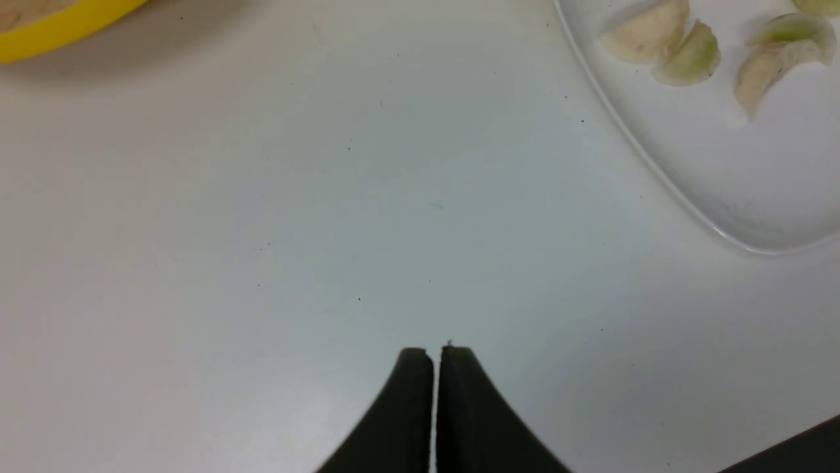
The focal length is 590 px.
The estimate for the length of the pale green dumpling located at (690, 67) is 4.0 cm.
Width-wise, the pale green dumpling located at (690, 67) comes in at 2.6 cm.
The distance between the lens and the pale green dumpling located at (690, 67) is 36.0 cm.
